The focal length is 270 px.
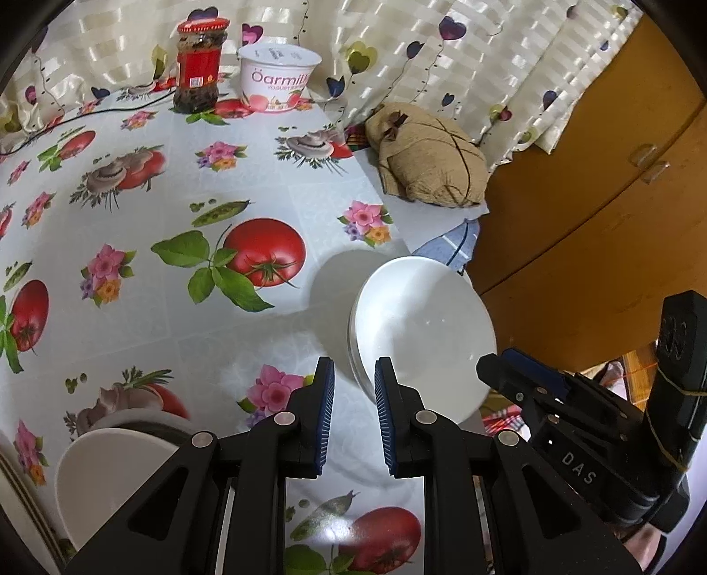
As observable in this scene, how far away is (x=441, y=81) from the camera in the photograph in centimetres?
48.6

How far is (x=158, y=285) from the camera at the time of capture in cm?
16.7

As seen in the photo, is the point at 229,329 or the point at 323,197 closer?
the point at 229,329

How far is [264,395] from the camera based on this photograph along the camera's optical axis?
16.7cm

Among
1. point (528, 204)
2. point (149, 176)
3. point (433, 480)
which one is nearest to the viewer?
point (433, 480)

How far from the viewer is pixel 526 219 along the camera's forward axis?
0.689 metres

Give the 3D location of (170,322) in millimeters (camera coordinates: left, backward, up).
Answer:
(128, -161, -18)

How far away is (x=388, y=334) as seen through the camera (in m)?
0.190

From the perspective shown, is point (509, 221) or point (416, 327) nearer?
point (416, 327)

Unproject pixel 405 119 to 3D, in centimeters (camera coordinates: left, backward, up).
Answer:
(-10.8, -44.7, 35.0)

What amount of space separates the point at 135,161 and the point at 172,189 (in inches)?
3.17

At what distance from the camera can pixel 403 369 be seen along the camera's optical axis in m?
0.189

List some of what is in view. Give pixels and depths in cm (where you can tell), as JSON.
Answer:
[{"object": "yogurt tub", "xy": [278, 79], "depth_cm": 25.0}, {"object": "red-lidded jar", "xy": [199, 66]}, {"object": "wooden cabinet", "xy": [596, 220]}, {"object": "tomato-and-flower cloth", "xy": [176, 212], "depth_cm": 19.5}]

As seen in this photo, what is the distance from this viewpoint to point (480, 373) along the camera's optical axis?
0.153 m

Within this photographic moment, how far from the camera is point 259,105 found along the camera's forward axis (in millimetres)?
283

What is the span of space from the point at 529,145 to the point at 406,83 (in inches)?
15.43

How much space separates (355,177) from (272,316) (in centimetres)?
18.2

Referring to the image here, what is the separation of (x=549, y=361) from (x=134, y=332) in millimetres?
1038
